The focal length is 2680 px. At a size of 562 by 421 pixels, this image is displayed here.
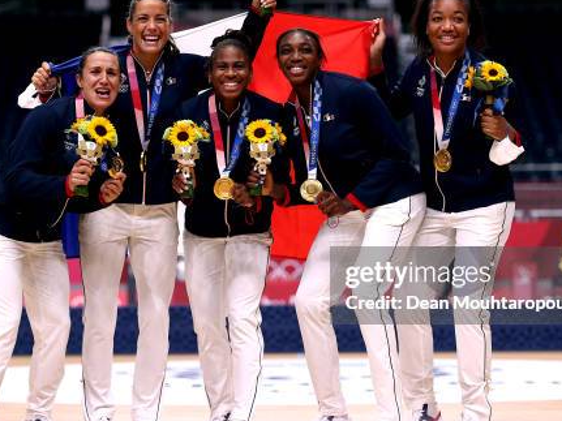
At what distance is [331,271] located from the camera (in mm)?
12496

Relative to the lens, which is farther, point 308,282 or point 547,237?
point 547,237

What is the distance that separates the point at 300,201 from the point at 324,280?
617mm

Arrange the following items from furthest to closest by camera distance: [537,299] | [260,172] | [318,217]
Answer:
[537,299], [318,217], [260,172]

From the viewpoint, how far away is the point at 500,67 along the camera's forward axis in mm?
12053

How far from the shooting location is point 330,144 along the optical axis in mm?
12501

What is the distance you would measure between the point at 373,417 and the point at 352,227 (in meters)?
2.40

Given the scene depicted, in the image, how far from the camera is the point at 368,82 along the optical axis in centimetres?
1297

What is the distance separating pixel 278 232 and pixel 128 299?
30.6 ft

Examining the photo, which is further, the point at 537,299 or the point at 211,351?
the point at 537,299

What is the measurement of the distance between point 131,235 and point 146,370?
26.6 inches

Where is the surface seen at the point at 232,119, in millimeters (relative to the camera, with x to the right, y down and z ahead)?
(-230, -435, 12778)

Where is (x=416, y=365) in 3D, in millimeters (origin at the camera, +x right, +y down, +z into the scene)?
(651, 745, 12901)

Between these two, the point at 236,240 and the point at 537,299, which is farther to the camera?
the point at 537,299

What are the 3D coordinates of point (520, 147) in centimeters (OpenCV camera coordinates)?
(111, -29, 1240)

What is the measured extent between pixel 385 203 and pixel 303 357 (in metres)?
11.3

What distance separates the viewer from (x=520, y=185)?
2657cm

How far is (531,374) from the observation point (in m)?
20.1

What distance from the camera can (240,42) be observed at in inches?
503

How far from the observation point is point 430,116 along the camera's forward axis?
12.6m

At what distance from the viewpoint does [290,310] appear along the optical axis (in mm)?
24366

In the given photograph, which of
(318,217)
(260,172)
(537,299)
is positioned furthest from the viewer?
(537,299)

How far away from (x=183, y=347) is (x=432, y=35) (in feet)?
40.7
